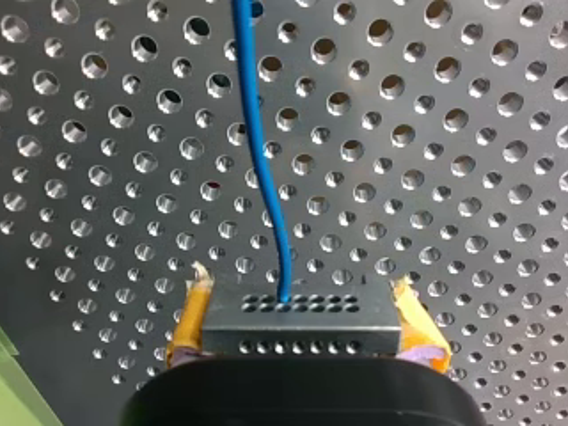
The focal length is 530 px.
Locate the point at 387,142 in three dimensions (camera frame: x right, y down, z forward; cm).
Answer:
(4.1, -2.7, 20.9)

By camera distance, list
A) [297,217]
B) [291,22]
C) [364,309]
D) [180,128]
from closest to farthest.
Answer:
1. [364,309]
2. [291,22]
3. [180,128]
4. [297,217]

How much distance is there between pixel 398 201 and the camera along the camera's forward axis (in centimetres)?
22.7

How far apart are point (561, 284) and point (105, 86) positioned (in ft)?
0.704

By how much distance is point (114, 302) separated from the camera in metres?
0.254

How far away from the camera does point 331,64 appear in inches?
7.62

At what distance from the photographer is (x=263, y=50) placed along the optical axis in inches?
7.53

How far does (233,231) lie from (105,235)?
5.5cm

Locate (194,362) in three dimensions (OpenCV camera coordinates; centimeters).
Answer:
(-1.4, 2.3, 8.3)

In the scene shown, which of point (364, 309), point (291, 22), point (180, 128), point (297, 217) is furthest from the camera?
point (297, 217)

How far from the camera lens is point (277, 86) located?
0.650ft

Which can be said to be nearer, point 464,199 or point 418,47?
point 418,47

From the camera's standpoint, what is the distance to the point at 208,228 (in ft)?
0.760

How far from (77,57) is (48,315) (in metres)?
0.130

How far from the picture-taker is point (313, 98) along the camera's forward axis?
0.658ft

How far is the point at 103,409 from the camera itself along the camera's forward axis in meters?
0.296

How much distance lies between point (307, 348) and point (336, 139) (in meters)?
0.115

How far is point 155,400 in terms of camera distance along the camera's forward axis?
0.258 feet

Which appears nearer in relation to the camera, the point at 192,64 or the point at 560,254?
the point at 192,64

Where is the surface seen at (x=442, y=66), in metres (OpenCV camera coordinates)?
(0.059, -0.054, 0.199)

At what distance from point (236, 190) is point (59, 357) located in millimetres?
138

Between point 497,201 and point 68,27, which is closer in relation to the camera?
point 68,27

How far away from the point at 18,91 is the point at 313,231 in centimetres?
12.7
